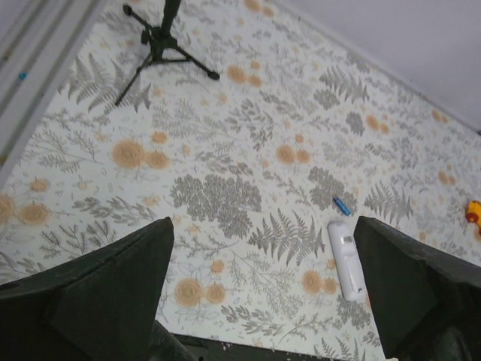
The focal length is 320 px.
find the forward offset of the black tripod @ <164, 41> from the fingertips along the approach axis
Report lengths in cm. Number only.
39.6
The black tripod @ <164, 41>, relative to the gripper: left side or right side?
left
